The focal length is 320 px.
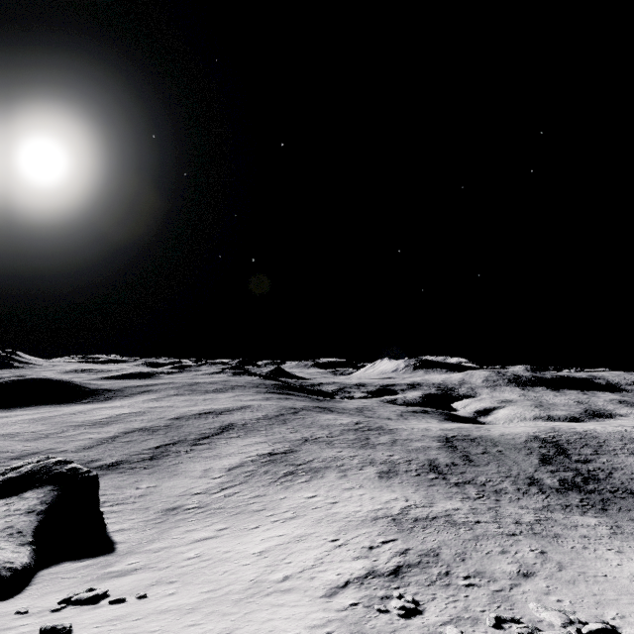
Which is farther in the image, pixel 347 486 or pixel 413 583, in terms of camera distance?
pixel 347 486

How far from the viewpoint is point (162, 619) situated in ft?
42.4

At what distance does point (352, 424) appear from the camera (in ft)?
229

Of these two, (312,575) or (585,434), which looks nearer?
(312,575)

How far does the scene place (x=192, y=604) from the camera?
14.2 m

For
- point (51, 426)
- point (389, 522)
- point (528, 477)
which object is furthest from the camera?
point (51, 426)

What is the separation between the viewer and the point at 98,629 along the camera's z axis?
12312 mm

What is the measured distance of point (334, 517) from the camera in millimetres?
25922

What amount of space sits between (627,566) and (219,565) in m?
24.6

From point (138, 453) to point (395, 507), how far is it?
43572 mm

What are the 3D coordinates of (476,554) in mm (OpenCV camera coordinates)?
(9944, 14747, 19703)

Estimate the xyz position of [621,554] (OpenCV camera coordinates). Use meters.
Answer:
(20.57, 16.02, 21.41)

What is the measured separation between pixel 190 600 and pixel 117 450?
158ft

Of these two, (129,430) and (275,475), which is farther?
(129,430)

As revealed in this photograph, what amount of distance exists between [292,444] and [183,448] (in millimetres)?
18517

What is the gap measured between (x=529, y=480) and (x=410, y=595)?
34371mm

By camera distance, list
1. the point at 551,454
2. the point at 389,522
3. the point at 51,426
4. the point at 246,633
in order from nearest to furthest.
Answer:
the point at 246,633 → the point at 389,522 → the point at 551,454 → the point at 51,426

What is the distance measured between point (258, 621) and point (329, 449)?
131 feet

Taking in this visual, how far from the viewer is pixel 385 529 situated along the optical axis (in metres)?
23.0

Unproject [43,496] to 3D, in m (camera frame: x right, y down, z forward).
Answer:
(-23.15, 15.20, 26.80)

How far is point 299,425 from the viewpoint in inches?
2665

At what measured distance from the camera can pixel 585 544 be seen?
2275 centimetres

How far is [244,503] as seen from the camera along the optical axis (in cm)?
3178
